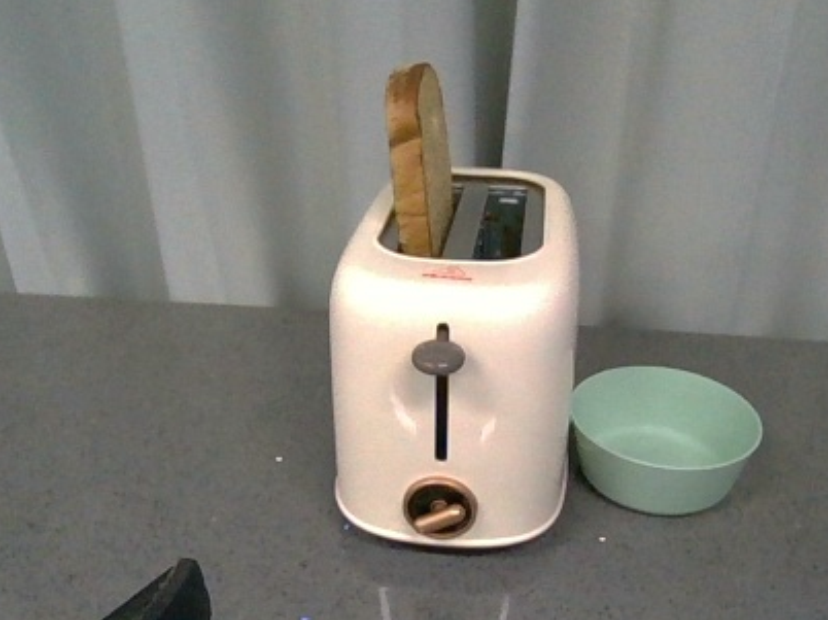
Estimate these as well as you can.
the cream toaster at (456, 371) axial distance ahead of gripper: 258 mm
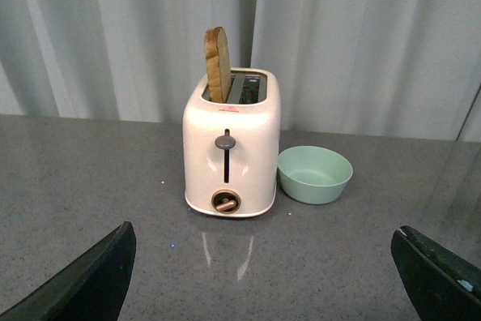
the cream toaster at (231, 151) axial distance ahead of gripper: 272 mm
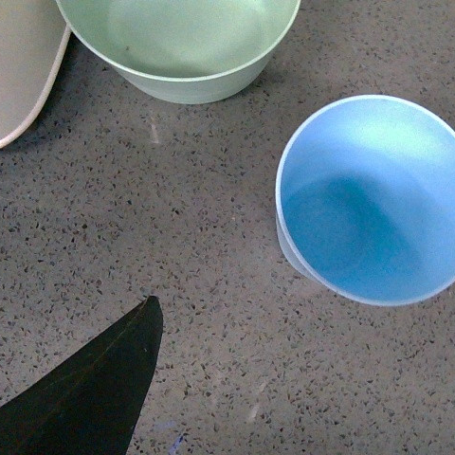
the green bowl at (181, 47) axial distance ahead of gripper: 170 mm
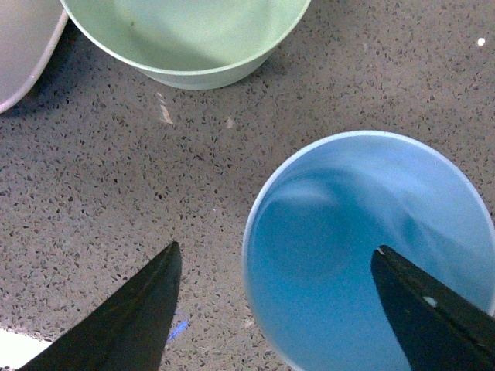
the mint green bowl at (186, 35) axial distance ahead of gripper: 121 mm
